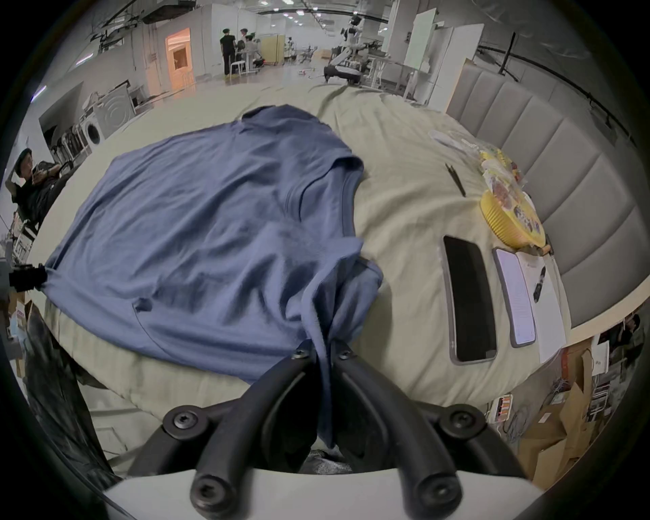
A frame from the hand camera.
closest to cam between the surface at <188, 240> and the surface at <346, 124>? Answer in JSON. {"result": "surface at <188, 240>"}
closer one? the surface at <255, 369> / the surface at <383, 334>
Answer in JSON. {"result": "surface at <255, 369>"}
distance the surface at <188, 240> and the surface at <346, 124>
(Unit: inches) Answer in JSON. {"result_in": 16.0}
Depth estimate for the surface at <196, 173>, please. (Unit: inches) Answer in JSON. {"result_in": 9.7}
